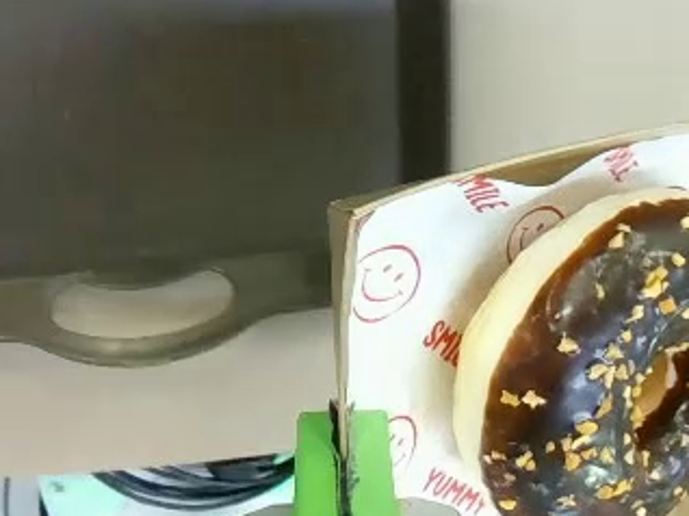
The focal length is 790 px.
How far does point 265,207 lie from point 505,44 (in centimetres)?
13.5

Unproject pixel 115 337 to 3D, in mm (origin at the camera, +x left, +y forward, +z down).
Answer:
(107, 358, 38)

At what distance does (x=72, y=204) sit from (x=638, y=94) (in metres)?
0.28

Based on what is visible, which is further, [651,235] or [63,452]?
[63,452]

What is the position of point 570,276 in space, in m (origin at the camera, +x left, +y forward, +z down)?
(-0.045, 0.152, 0.004)

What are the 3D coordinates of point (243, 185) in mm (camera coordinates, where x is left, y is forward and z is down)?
(46, 351, -33)

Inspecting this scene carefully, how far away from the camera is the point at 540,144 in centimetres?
37.4

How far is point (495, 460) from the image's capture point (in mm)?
163

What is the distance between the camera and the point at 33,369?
0.37 metres

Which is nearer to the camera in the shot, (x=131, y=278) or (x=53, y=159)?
(x=53, y=159)

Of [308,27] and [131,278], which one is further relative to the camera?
[131,278]

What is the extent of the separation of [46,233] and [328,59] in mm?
151

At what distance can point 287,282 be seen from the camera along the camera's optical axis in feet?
1.19

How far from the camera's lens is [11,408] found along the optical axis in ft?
1.25

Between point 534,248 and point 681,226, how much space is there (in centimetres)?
3.2

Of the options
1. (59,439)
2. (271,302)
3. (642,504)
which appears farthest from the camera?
(59,439)

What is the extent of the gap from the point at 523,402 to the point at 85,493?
1.598 ft

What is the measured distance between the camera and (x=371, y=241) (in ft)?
0.50

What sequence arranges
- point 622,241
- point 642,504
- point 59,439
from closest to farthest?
point 622,241, point 642,504, point 59,439

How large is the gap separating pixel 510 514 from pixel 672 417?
4.4cm

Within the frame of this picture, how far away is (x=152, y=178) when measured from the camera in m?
0.34

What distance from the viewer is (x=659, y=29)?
359mm

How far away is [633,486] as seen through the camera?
17.4cm
